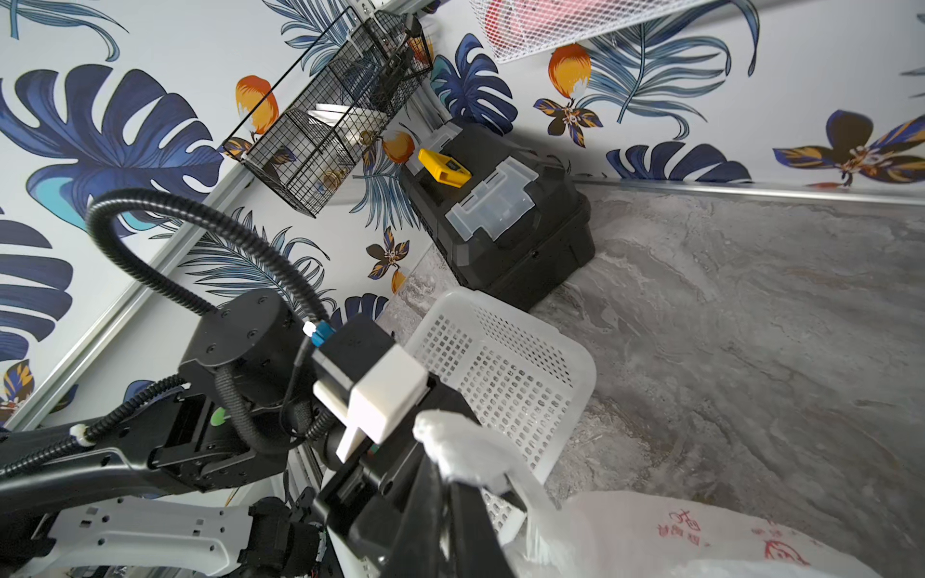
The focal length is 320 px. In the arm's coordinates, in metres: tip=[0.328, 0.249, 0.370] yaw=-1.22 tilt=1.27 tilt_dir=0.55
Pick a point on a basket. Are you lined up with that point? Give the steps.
Basket: pixel (521, 374)
Where the gripper would land if lowered straight down: (640, 566)
Offset right in the picture ≈ -0.088 m
Offset up in the picture ≈ 0.211 m
Picture right, in the arm's axes = (cos(yaw), sin(yaw)) = (cos(-1.22), sin(-1.22)) = (0.344, -0.939)
Picture up, in the arm's axes = (-sin(yaw), cos(yaw)) = (0.939, 0.344)
Move = offset right × picture right + offset up × picture up = -0.088 × (0.344, -0.939) + 0.211 × (0.939, 0.344) = (0.168, 0.155) m
Target = tip + move = (0.328, 0.249) + (0.168, 0.155) = (0.496, 0.404) m
Length of the move = √(0.168² + 0.155²) = 0.229 m
Lined up (within 0.02 m)? 0.229 ≥ 0.02, so no
